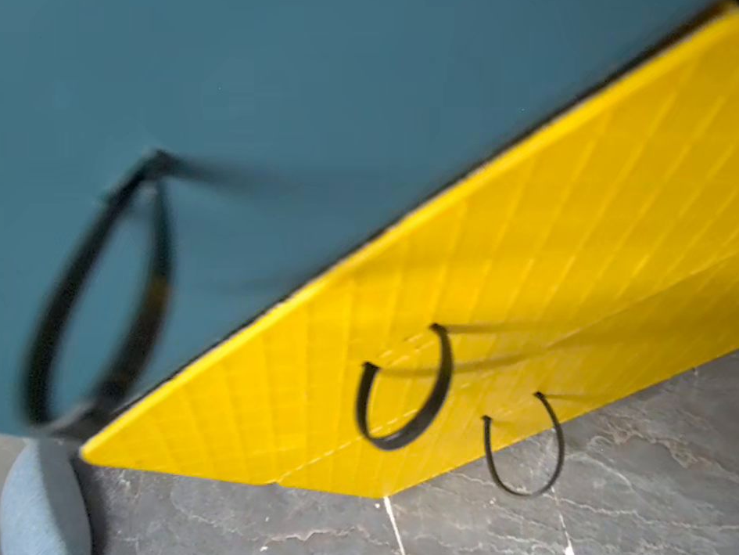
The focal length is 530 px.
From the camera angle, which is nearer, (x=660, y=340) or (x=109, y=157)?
(x=109, y=157)

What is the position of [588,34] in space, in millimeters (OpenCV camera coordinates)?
(33, -34, 77)

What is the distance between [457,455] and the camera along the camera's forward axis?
0.218 meters

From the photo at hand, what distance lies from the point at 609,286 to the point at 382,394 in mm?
70

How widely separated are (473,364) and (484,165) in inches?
2.83

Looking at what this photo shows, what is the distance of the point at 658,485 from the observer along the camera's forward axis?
0.181m

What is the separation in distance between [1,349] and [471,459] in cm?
17.5

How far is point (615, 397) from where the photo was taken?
7.68 inches

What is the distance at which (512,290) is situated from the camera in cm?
12.5

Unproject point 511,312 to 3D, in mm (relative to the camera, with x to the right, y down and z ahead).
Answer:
(37, 9, 132)

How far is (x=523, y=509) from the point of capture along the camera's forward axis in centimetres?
21.0

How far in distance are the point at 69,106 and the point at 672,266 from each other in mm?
128

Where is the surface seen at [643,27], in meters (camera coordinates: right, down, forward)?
(0.042, -0.035, 0.077)

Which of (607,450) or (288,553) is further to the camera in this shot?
(288,553)

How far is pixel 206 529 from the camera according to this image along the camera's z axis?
33.3cm

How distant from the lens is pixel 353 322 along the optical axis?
0.125m

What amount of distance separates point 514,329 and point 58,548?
38.4cm

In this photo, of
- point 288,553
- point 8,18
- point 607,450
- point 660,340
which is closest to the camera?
point 8,18

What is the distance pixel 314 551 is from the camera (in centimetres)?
27.2

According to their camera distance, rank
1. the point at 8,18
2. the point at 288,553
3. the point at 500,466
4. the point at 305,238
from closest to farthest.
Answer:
the point at 8,18, the point at 305,238, the point at 500,466, the point at 288,553

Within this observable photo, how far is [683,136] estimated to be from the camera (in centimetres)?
9.1

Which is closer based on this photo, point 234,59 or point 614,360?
point 234,59
